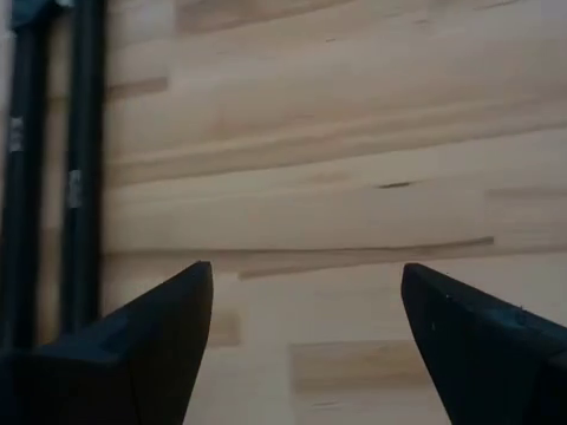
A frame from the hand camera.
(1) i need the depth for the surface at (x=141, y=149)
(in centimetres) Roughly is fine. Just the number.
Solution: 28
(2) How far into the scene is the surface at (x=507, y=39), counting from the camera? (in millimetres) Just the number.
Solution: 239
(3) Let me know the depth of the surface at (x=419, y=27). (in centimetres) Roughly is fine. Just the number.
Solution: 25
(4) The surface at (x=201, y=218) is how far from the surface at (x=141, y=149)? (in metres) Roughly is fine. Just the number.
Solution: 0.07
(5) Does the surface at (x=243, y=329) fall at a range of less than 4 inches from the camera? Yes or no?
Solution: no
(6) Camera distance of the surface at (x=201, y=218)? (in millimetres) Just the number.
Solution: 262
